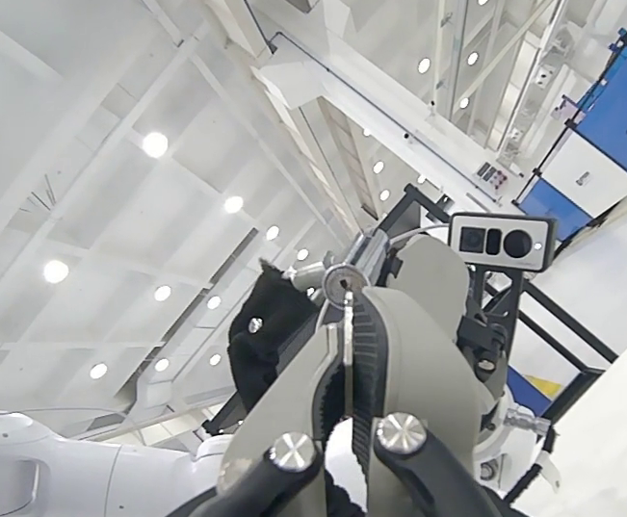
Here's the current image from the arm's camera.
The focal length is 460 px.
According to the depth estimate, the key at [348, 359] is 0.12 meters from the camera.
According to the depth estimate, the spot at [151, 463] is 0.48 meters from the camera.
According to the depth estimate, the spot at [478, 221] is 0.30 meters from the camera.
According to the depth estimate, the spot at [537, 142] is 5.70 meters from the camera.
